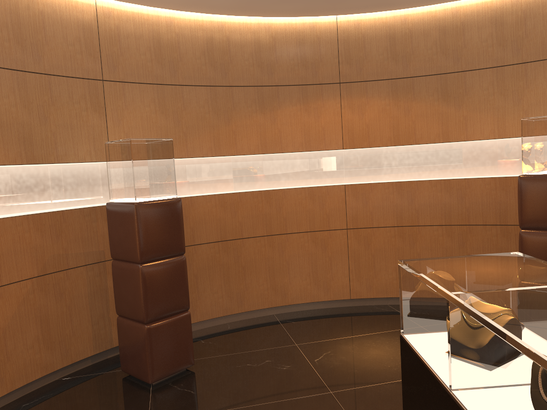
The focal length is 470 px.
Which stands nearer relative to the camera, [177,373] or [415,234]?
[177,373]

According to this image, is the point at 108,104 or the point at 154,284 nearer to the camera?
the point at 154,284

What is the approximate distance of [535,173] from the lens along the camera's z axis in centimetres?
415

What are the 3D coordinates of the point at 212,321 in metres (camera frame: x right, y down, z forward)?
(-0.67, 1.28, 5.21)

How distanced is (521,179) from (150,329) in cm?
343

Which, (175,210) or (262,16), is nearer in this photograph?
(175,210)

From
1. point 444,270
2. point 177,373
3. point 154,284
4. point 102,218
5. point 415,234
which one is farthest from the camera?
point 415,234

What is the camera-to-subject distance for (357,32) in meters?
5.29

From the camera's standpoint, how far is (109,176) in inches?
155

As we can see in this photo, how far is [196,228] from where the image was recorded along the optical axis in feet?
16.4

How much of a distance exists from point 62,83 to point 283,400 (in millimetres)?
3175

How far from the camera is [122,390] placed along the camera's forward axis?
12.5ft

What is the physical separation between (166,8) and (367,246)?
10.9ft

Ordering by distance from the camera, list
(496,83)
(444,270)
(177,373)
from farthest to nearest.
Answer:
(496,83), (177,373), (444,270)

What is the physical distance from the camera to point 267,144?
17.3 ft

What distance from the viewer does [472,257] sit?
2293mm

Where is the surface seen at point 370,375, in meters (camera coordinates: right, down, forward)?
(0.78, 1.37, 3.80)

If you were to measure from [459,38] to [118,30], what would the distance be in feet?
11.5

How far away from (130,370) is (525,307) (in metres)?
3.33

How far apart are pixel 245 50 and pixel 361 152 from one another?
5.63 ft

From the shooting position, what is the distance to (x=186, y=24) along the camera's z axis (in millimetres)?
4863

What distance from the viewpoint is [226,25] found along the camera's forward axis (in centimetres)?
505

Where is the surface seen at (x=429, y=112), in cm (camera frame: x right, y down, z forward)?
(172, -102, 524)
